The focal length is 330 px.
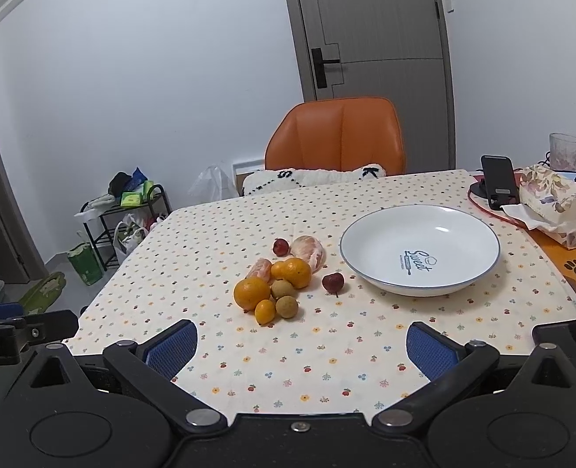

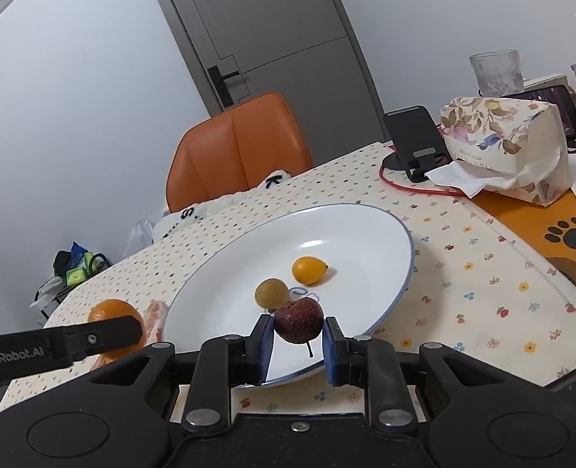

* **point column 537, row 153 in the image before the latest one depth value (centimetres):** 94.7
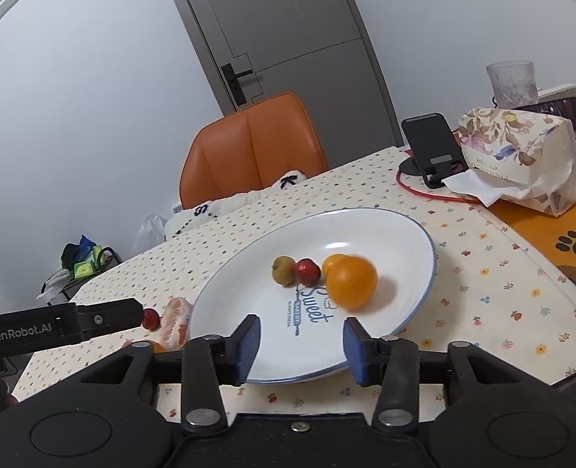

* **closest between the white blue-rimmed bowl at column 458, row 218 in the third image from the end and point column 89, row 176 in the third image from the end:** white blue-rimmed bowl at column 458, row 218 in the third image from the end
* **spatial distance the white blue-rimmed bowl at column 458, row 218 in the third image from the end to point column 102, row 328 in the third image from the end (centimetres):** 53.5
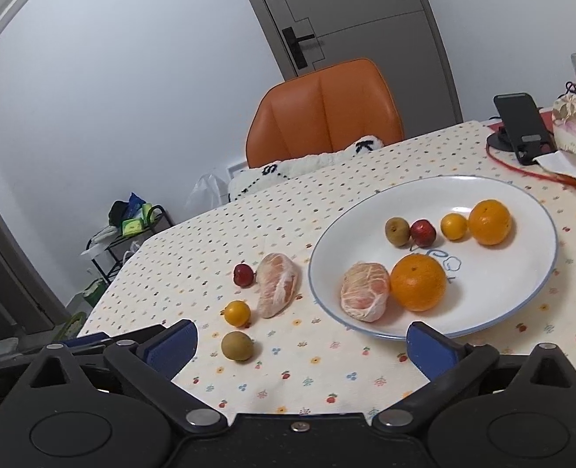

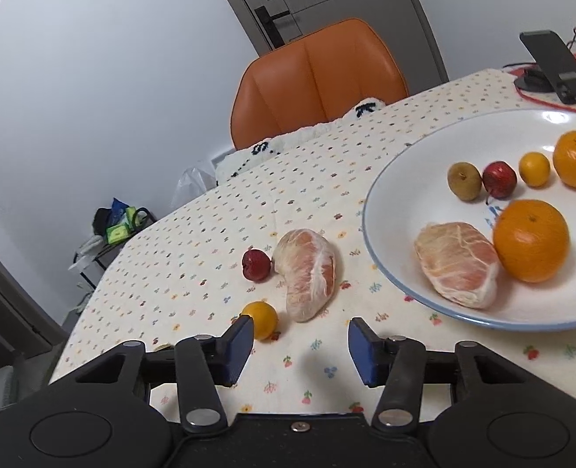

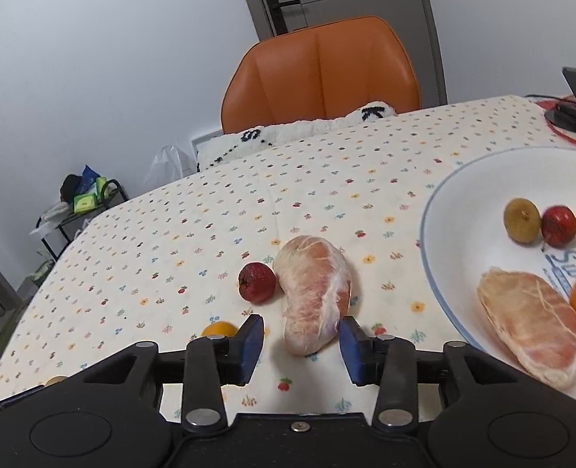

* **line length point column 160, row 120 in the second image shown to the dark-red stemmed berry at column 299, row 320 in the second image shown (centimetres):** 176.8
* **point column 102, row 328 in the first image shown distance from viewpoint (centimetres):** 40.4
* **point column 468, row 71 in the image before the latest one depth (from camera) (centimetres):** 125.2
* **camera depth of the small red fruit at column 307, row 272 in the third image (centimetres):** 28.8
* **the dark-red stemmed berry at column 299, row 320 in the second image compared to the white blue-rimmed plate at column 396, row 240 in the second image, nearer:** dark-red stemmed berry
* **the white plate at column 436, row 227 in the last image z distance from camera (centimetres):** 16.1
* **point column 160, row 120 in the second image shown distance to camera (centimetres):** 161.6
